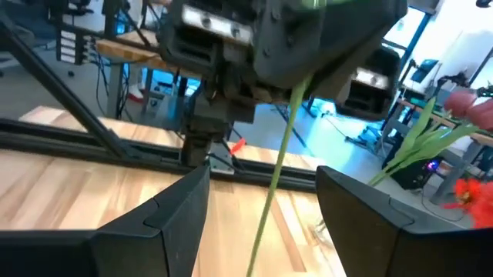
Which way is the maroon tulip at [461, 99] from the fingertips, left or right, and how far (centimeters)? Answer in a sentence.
Laterally, the maroon tulip at [461, 99] lies away from the gripper tips by 30.4 cm to the right.
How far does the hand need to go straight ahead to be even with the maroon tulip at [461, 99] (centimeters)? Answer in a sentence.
Depth-wise, along the approach, the maroon tulip at [461, 99] lies in front of the fingers by 26.0 cm.
